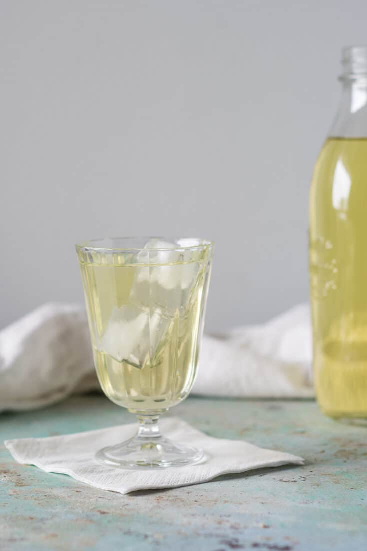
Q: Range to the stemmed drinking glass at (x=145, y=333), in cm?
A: 70.2 cm
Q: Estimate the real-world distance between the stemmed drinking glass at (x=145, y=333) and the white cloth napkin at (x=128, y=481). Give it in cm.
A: 8.6 cm
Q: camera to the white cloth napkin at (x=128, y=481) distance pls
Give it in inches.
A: 26.8 in
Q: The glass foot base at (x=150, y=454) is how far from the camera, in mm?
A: 722 mm
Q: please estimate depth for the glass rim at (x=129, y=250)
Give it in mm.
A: 691 mm
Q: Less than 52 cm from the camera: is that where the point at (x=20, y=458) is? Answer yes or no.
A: no
